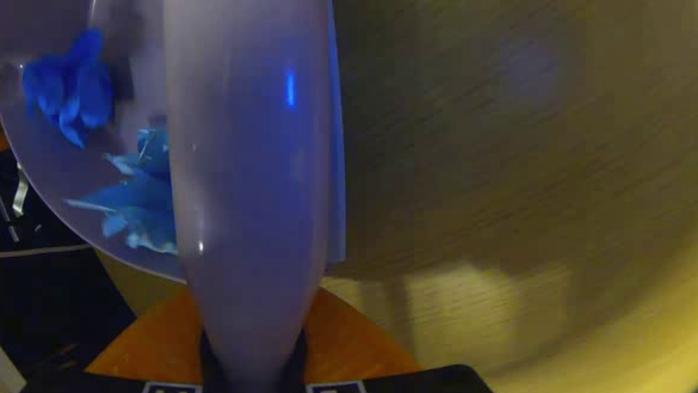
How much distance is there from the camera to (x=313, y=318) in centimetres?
11.8

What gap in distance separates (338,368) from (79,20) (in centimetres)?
24.1

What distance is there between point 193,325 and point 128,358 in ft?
0.09

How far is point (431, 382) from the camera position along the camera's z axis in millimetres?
82

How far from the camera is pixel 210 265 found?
3.48 inches

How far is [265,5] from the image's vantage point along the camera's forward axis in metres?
0.07

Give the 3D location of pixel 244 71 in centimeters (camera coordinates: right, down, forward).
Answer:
(-2.2, -3.0, 7.5)

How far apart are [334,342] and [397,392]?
3.3cm

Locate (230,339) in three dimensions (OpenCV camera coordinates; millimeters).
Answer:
(-29, 45, 94)

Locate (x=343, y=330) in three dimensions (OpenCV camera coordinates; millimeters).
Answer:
(0, 47, 113)

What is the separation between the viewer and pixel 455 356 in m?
0.19

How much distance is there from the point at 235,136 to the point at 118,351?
7.7 centimetres

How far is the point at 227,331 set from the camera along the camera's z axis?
94 millimetres

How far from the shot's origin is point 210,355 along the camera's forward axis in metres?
0.10

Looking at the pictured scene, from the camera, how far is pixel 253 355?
0.10m

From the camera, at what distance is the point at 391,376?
84mm
